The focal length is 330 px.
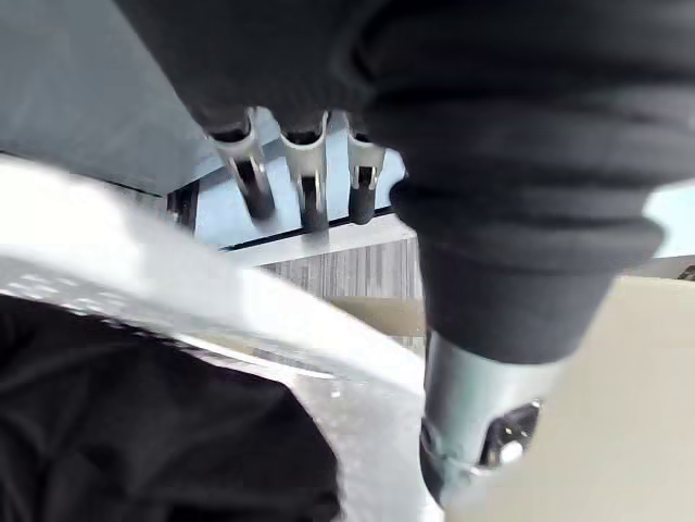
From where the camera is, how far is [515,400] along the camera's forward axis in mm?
67

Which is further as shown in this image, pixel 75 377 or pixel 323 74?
pixel 75 377

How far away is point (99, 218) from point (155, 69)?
28.4 cm

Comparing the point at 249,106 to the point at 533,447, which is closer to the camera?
the point at 249,106

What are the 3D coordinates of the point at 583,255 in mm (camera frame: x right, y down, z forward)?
(35, -2, 50)

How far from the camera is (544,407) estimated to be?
7.48 inches

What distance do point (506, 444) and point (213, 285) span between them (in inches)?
3.77

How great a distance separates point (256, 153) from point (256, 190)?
0.064 ft

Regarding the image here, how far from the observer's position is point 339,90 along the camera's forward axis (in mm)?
63

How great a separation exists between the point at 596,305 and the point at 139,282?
0.110 m

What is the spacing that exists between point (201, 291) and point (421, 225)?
0.080m

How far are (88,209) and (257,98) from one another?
0.172 ft

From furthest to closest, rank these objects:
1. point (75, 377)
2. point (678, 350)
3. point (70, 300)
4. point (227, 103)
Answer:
point (75, 377) > point (678, 350) > point (70, 300) > point (227, 103)

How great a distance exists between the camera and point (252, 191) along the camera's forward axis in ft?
0.495

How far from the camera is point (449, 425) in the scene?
7.5 cm

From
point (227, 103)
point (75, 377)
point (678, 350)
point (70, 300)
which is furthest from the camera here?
point (75, 377)

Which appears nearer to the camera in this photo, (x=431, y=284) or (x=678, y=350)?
(x=431, y=284)

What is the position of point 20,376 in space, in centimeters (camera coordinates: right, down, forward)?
(-19.6, 6.1, 19.0)

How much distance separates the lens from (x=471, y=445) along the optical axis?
7.4 cm

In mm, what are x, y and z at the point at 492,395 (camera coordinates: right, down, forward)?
(28, 25, 67)

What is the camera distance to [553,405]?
0.188 meters

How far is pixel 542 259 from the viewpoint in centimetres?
5.1

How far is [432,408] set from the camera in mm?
80
